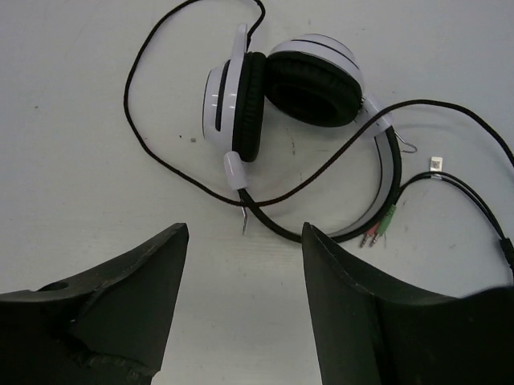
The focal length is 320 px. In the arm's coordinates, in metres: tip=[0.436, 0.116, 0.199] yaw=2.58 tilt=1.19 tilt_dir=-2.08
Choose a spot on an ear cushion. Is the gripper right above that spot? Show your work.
Ear cushion: pixel (306, 86)
Where the gripper would land: (272, 264)
Error right in the picture: about 0.036 m
Error up in the picture: about 0.141 m
Picture right, in the arm's axes = (cos(yaw), sin(yaw)) = (cos(2.58), sin(2.58)) = (-0.846, 0.533)
Picture up, in the arm's axes = (-sin(yaw), cos(yaw)) = (-0.533, -0.846)
Move = error right * picture right + error up * picture up = 0.036 * (-0.846, 0.533) + 0.141 * (-0.533, -0.846) = (-0.106, -0.100) m
Goal = tip + move = (0.436, 0.116) + (-0.106, -0.100) = (0.330, 0.016) m
Length of the move = sqrt((-0.106)^2 + (-0.100)^2) = 0.146 m
Lined up (within 0.02 m)? 0.146 >= 0.02, so no
